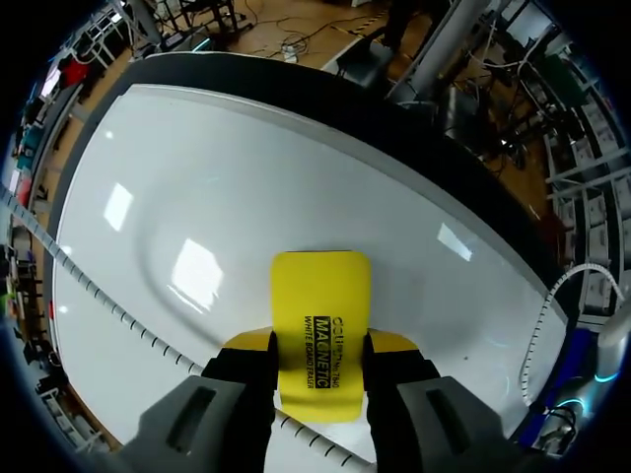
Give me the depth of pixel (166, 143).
Roughly 13.3 cm
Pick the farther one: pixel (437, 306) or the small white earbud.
I don't see a small white earbud.
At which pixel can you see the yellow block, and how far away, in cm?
(320, 330), 9.0 cm
